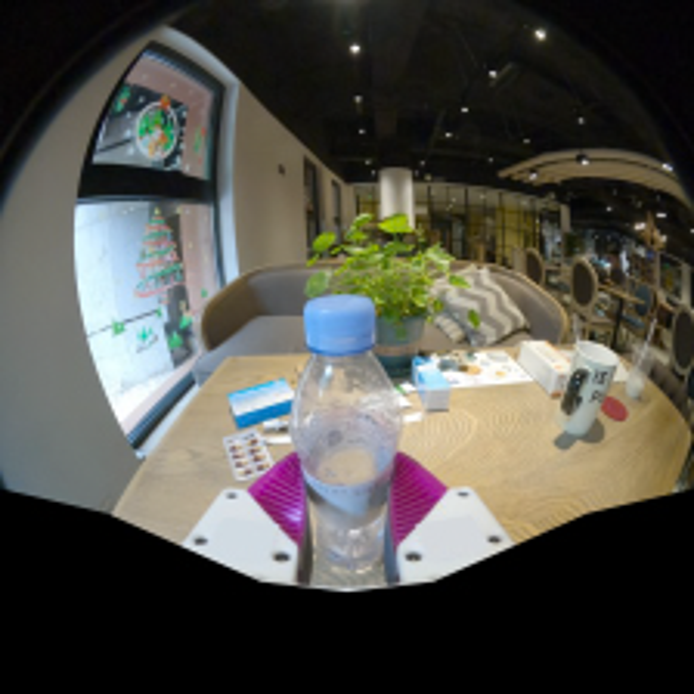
blue cap visible: Yes.
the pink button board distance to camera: No pink button board in view.
wooden table pixel: <497, 450>
camera depth of the small blue box at <261, 401>: 39.9 centimeters.
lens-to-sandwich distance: No sandwich visible.
pixel <382, 140> distance from viewpoint: 399.5 centimeters.
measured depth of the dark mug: Not in frame.
